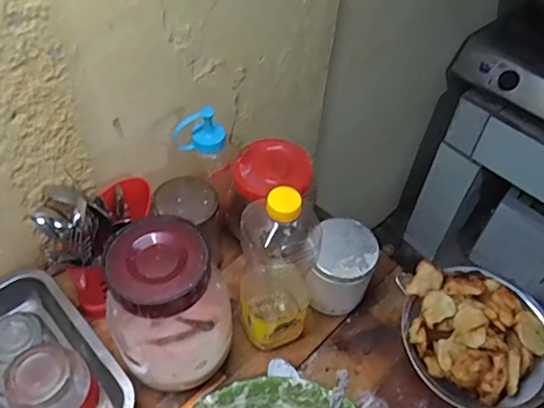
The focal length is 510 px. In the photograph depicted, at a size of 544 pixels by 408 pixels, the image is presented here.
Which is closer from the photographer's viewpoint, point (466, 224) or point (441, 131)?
point (441, 131)

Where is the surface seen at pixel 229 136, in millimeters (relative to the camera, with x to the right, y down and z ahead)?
(-69, -110, 829)

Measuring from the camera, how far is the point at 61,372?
19.94 inches

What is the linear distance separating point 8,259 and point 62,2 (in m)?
0.327

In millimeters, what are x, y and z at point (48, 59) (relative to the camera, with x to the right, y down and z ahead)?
(-231, -150, 529)

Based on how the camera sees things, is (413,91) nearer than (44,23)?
No

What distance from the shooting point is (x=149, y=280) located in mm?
479

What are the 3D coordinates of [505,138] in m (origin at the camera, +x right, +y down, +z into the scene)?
(0.571, -0.160, 1.253)

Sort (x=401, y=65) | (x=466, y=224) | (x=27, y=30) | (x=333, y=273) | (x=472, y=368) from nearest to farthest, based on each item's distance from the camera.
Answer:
(x=27, y=30), (x=472, y=368), (x=333, y=273), (x=401, y=65), (x=466, y=224)

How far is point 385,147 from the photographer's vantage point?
1488 mm

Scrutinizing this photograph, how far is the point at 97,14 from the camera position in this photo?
542 mm

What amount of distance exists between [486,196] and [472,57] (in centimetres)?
39.2

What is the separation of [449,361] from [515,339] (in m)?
0.090

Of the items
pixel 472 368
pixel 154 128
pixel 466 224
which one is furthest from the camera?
pixel 466 224

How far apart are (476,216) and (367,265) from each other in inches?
40.00

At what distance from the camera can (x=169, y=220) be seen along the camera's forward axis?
0.520 m

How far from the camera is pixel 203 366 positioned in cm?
54.8

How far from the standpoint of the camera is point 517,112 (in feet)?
3.945

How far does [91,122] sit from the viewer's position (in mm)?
620

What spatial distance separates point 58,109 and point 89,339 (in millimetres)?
271

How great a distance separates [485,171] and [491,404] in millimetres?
895

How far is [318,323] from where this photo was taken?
670mm
